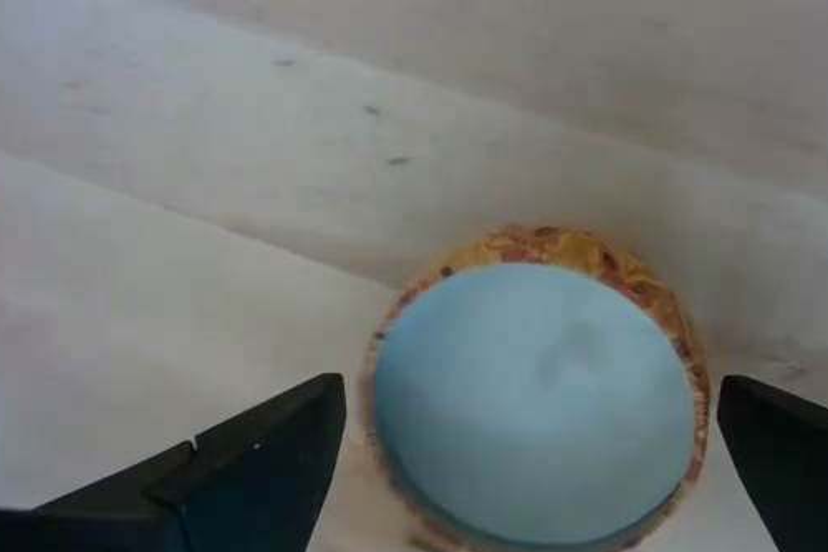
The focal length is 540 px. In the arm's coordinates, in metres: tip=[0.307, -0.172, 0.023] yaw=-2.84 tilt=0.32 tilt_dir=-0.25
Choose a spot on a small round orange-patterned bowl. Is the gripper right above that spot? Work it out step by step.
Small round orange-patterned bowl: pixel (499, 425)
Going straight down, the gripper lands at: (536, 398)
Gap right in the picture ≈ -0.007 m
Gap up in the picture ≈ -0.005 m
Picture right, in the arm's axes = (cos(yaw), sin(yaw)) = (cos(-2.84), sin(-2.84)) = (-0.955, -0.297)
Picture up, in the arm's axes = (-sin(yaw), cos(yaw)) = (0.297, -0.955)
Move = gap right · picture right + gap up · picture up = -0.007 · (-0.955, -0.297) + (-0.005) · (0.297, -0.955) = (0.005, 0.007) m
New position = tip + move = (0.307, -0.172) + (0.005, 0.007) = (0.312, -0.165) m
Length of the move = √(0.005² + 0.007²) = 0.009 m
Lined up (within 0.02 m)? 0.009 < 0.02, so yes
